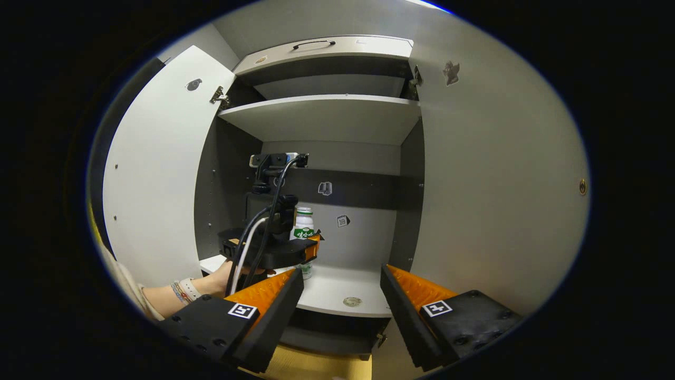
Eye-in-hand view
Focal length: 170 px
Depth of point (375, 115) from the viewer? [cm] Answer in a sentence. The distance between the lens and point (375, 115) is 30.4 cm.
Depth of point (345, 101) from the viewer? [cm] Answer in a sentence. The distance between the lens and point (345, 101) is 26.6 cm.
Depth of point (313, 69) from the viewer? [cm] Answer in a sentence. The distance between the lens and point (313, 69) is 31.8 cm.
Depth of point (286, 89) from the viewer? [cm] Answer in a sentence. The distance between the lens and point (286, 89) is 41.8 cm.
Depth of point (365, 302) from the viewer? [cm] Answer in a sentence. The distance between the lens and point (365, 302) is 26.4 cm.
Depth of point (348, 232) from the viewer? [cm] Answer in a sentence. The distance between the lens and point (348, 232) is 46.1 cm.
